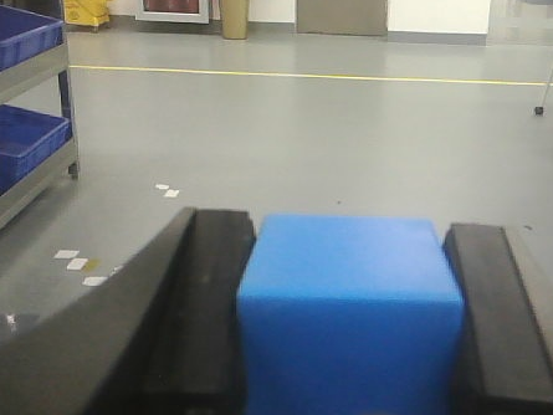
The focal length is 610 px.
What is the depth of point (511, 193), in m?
2.559
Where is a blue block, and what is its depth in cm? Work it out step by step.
Position in the image: (352, 306)
Endpoints: (241, 334), (459, 334)
Apparent size = 459 - 241 = 218 px
Real size ≈ 3.1 cm
Depth = focal length × real size / apparent size = 610 × 3.1 / 218 = 8.7 cm
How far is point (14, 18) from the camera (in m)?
2.266
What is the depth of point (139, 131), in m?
3.135
